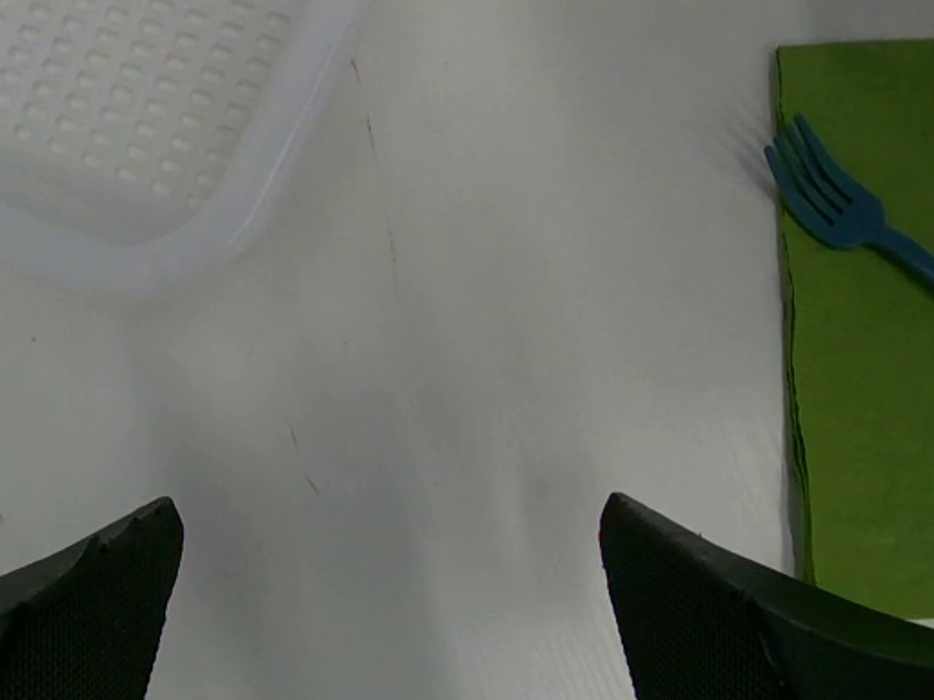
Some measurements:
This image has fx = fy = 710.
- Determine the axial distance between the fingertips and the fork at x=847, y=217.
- The fork at x=847, y=217 is 0.118 metres ahead.
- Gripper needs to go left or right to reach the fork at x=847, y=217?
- The fork at x=847, y=217? right.
